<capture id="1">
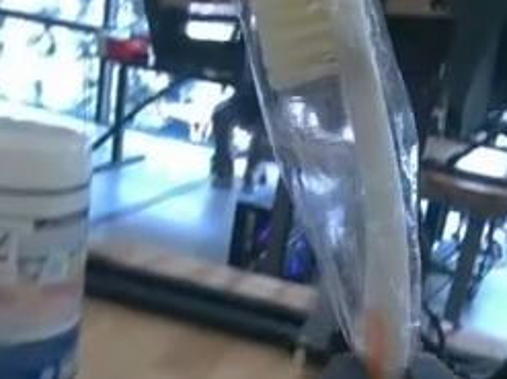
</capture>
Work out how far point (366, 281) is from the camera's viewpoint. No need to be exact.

10 centimeters.

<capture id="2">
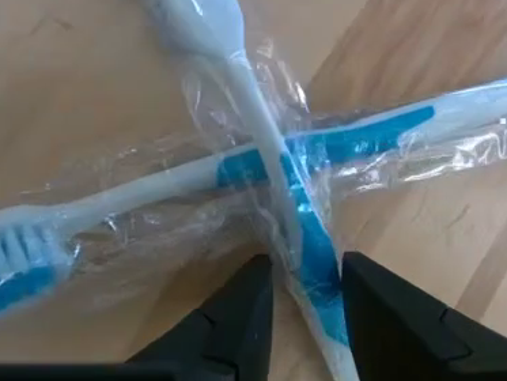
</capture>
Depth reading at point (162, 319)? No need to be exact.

10 centimeters.

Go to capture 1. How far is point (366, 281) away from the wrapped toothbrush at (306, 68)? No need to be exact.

3 centimeters.

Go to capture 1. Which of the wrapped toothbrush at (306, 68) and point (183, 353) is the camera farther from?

Point (183, 353).

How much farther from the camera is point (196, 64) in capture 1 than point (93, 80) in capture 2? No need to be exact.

16 centimeters.

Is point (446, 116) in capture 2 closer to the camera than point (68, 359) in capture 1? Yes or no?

Yes.

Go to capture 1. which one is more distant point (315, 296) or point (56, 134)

Point (315, 296).

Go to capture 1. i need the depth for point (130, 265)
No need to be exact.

82 centimeters.

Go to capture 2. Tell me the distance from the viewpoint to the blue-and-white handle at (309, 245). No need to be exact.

10 centimeters.

